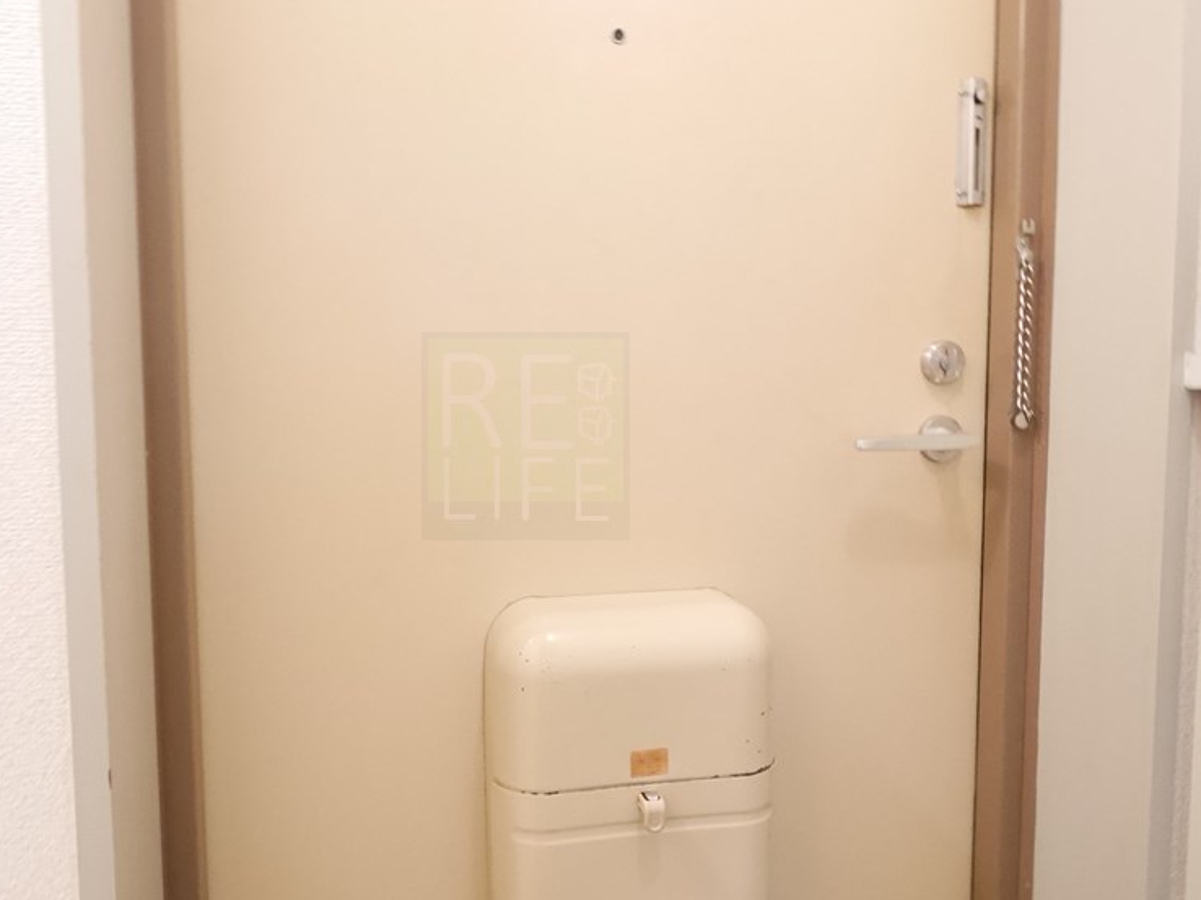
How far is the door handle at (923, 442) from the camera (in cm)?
84.3
